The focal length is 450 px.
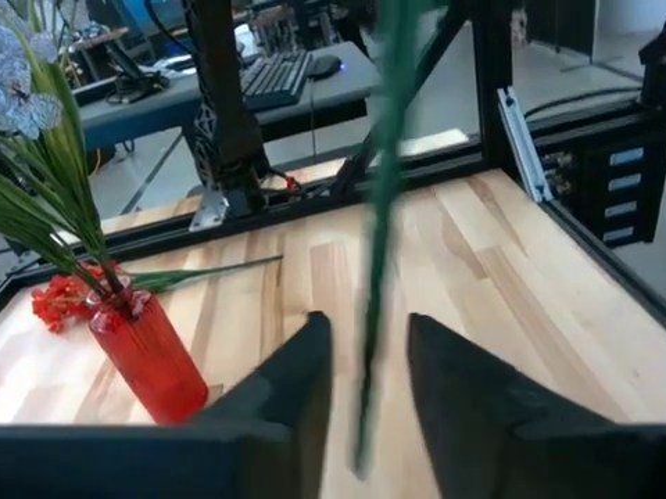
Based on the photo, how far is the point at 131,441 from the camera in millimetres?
35

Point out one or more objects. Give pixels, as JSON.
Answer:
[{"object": "stem", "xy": [376, 250]}]

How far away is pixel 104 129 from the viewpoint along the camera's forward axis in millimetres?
882

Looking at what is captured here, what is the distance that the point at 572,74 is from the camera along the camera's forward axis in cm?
321.9

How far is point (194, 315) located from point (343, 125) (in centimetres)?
56.5

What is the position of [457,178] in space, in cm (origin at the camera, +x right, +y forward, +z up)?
(17.2, 62.4, 9.9)

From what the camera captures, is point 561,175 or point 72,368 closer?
point 72,368

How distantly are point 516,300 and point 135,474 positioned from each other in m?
0.414

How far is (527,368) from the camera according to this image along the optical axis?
343mm

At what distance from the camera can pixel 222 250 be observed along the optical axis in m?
0.616

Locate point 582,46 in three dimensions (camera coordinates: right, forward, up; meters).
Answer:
(1.909, 3.440, 1.560)

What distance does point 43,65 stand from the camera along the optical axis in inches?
8.63

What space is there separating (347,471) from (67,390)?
1.026 ft

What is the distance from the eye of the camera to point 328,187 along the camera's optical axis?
63.4 centimetres

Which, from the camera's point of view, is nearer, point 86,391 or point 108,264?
point 108,264

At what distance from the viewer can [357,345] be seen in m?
0.406

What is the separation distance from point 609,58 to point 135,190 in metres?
3.631

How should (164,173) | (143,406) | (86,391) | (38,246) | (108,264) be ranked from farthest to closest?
1. (164,173)
2. (86,391)
3. (143,406)
4. (108,264)
5. (38,246)
